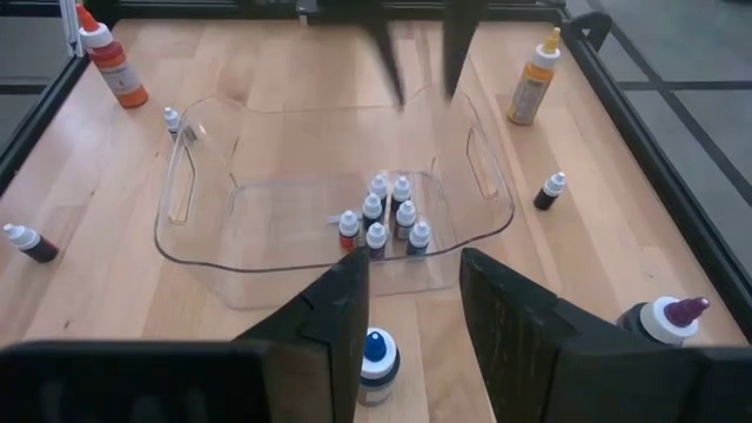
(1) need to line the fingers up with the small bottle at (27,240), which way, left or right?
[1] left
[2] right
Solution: 1
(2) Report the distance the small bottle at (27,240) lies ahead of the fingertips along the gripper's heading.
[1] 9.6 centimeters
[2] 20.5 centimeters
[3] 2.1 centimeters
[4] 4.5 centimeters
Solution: 2
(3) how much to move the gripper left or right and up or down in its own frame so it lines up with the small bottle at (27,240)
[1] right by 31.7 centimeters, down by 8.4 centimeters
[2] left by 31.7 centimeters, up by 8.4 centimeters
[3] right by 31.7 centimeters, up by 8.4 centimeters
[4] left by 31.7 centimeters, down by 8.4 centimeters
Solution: 4
